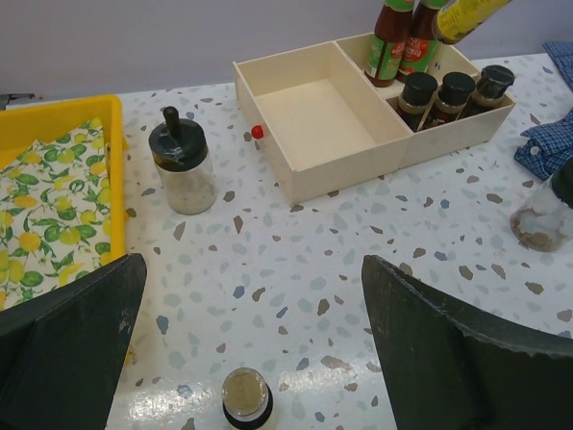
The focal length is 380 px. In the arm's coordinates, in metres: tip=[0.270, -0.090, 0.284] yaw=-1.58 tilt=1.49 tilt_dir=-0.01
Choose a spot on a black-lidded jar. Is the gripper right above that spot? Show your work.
Black-lidded jar: pixel (419, 88)
Going straight down, the gripper lands at: (264, 394)
Error right in the picture ≈ 0.193 m
Error up in the picture ≈ 0.325 m
Picture right, in the arm's axes = (cos(yaw), sin(yaw)) = (cos(-1.58), sin(-1.58)) = (-0.009, -1.000)
Picture up, in the arm's axes = (-sin(yaw), cos(yaw)) = (1.000, -0.009)
Move = error right * picture right + error up * picture up = 0.193 * (-0.009, -1.000) + 0.325 * (1.000, -0.009) = (0.323, -0.196) m
Target = tip + move = (0.270, -0.090) + (0.323, -0.196) = (0.593, -0.286) m
Length of the move = sqrt(0.323^2 + (-0.196)^2) = 0.378 m
Lined up (within 0.02 m)? 0.378 >= 0.02, so no
